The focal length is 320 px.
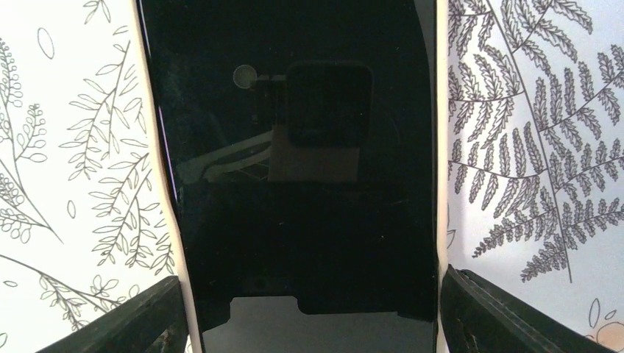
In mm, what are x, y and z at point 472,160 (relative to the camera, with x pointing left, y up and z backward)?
(-47, 6, -94)

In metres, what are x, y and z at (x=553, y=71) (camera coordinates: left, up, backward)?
(-0.068, 0.031, -0.089)

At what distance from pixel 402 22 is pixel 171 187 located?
7.9cm

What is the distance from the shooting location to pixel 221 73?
8.6 centimetres

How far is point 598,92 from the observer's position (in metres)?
0.090

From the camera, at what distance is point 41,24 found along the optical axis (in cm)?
8.4

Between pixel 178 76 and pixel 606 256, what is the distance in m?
0.143

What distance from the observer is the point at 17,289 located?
10.1 cm

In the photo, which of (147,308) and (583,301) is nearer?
(147,308)

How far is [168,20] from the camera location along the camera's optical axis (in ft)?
0.272

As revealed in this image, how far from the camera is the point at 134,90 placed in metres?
0.088

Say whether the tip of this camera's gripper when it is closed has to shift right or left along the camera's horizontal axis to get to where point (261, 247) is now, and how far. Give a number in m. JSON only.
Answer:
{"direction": "left", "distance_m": 0.018}

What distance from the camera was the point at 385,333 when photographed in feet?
0.335

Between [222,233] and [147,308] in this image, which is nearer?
[147,308]

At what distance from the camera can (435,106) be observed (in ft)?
0.288

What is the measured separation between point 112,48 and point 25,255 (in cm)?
7.1

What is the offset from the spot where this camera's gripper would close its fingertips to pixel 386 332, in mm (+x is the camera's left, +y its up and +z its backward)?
(-22, -16, -7)

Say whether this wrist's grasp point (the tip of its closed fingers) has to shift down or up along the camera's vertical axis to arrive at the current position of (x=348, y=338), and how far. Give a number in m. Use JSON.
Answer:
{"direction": "down", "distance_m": 0.018}

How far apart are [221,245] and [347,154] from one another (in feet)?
0.154

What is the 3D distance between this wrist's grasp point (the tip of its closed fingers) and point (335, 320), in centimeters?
1.3

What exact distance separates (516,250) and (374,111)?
0.065 metres

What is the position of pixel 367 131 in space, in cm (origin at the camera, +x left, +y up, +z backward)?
(-1.5, 1.3, -8.9)

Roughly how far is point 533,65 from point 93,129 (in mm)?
127

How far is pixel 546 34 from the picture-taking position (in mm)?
86
